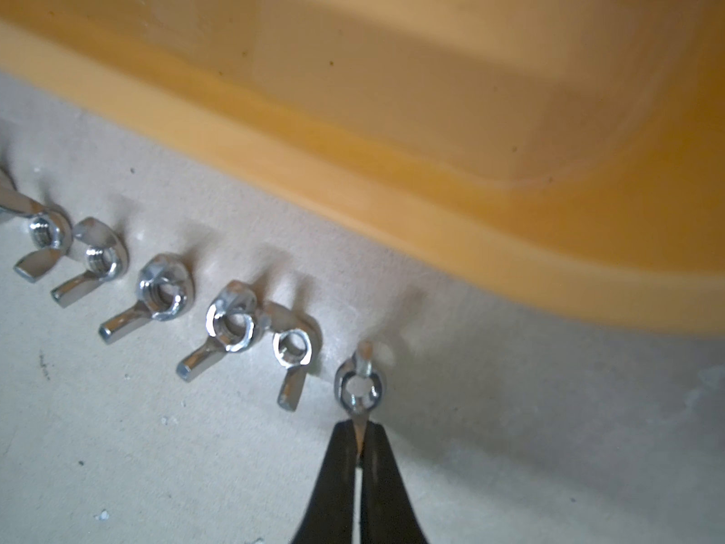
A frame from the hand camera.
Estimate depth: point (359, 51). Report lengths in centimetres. 9 centimeters
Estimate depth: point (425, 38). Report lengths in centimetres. 9 centimeters
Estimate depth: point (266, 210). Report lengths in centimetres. 11 centimeters
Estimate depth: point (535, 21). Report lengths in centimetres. 8 centimeters
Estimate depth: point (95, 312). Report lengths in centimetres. 13 centimeters
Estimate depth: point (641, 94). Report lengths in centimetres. 8 centimeters
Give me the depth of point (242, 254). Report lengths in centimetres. 11 centimeters
